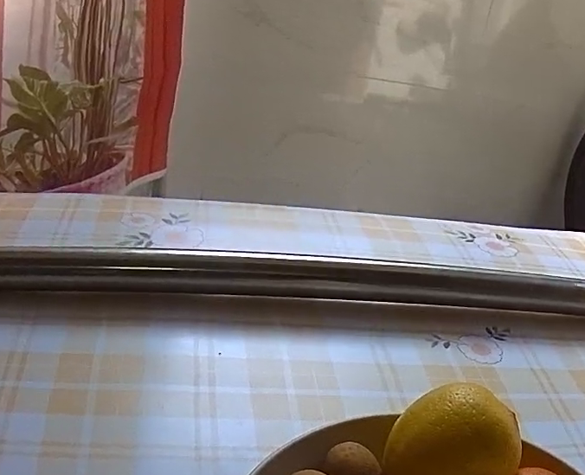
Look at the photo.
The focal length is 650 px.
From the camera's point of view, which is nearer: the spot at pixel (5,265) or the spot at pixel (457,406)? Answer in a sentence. Between the spot at pixel (457,406) and the spot at pixel (5,265), the nearer to the camera turns out to be the spot at pixel (457,406).
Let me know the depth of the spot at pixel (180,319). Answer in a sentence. The picture puts the spot at pixel (180,319) at a depth of 38.3 centimetres.
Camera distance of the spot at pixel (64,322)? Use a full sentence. The distance between the camera and the spot at pixel (64,322) comes out to 36.6 centimetres.
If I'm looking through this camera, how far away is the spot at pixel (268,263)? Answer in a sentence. In this image, the depth of the spot at pixel (268,263) is roughly 40.4 centimetres.
